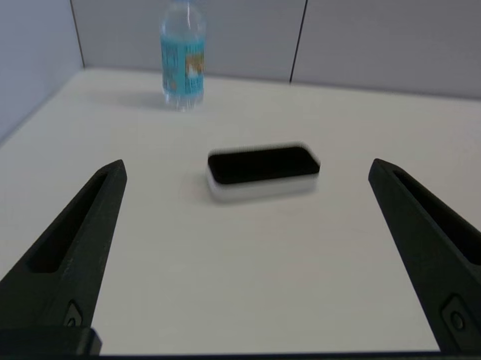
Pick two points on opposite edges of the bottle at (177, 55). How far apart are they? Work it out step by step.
True size ≈ 6.1 cm
Opposite edges: (161, 55), (203, 55)
Apparent size = 203 - 161 = 42 px
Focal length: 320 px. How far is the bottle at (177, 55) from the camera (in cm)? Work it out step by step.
Distance from the camera = focal length · true size / apparent size = 320 · 6.1 / 42 = 46.5 cm
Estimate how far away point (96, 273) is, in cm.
8.8
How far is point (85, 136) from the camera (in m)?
0.45
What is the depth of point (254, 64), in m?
0.61
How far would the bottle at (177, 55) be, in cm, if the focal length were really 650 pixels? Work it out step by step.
Distance from the camera = focal length · true size / apparent size = 650 · 6.1 / 42 = 94.4 cm
